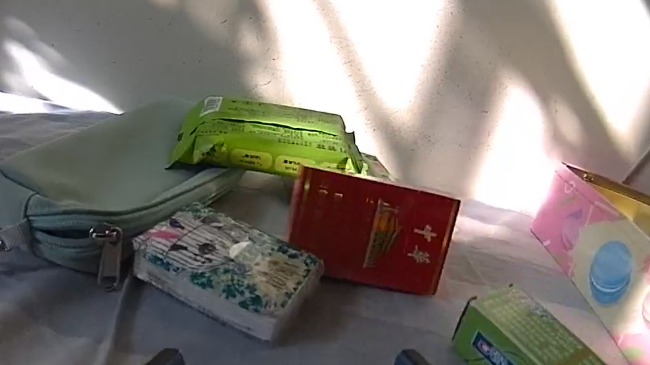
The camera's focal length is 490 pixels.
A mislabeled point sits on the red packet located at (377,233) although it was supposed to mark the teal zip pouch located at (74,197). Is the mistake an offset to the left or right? Right.
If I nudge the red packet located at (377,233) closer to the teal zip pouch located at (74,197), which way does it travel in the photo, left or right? Left.
